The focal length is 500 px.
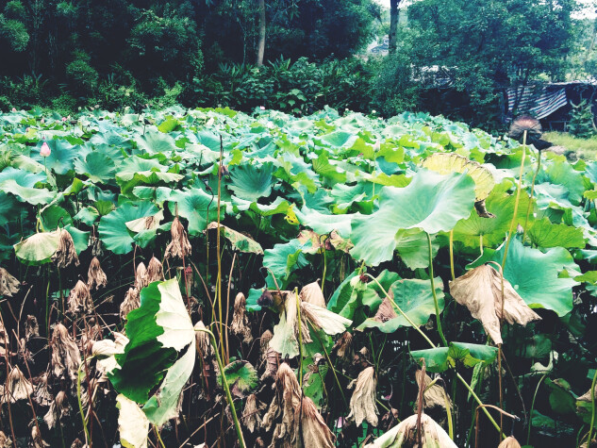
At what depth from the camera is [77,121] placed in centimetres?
472

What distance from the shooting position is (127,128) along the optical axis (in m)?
3.79

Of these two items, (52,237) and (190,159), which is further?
(190,159)

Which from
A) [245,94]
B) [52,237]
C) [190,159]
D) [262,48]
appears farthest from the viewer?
[262,48]

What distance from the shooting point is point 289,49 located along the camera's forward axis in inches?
694

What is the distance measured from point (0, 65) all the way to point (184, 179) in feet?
45.2

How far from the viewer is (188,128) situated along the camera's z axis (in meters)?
3.61

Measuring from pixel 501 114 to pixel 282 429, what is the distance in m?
15.1

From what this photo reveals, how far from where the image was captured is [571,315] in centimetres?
116

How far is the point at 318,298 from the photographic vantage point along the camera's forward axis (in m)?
1.03

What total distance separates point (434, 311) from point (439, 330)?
0.43 feet

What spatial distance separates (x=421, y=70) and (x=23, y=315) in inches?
583

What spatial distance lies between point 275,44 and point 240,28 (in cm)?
152

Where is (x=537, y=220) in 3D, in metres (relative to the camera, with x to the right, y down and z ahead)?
(0.53, -0.01, 1.18)

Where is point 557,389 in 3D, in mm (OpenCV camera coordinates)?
(544, 349, 1106)

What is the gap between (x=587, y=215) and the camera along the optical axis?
164 cm

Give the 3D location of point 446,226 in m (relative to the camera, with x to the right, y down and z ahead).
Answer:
(0.25, 0.00, 0.88)

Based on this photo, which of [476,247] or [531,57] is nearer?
[476,247]

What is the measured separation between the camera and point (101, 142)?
95.6 inches

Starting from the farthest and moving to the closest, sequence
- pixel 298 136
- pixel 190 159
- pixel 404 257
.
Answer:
pixel 298 136
pixel 190 159
pixel 404 257

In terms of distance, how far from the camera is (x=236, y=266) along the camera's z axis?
62.4 inches

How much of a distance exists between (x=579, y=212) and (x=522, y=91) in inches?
580

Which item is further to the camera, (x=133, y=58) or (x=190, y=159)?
(x=133, y=58)
